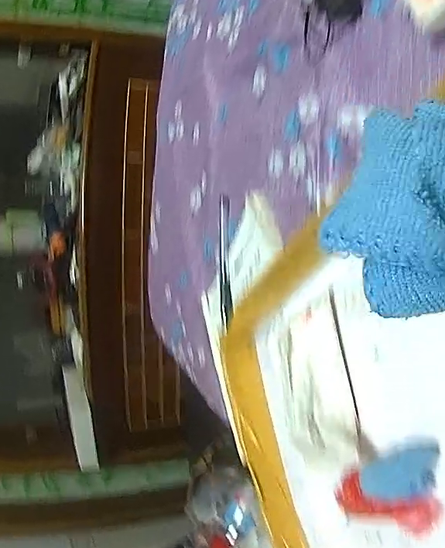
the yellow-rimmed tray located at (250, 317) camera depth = 37.3 centimeters.
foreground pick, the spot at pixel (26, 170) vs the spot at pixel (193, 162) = The spot at pixel (193, 162).
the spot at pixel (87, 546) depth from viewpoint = 155.2 centimeters.
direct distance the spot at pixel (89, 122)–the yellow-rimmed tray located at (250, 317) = 97.3 centimeters.
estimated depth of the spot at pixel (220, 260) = 50.4 centimeters.
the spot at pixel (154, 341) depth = 133.9 centimeters.
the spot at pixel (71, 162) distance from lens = 120.8 centimeters.
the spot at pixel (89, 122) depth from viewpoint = 117.0 centimeters.
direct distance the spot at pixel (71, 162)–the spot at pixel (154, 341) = 53.0 centimeters.
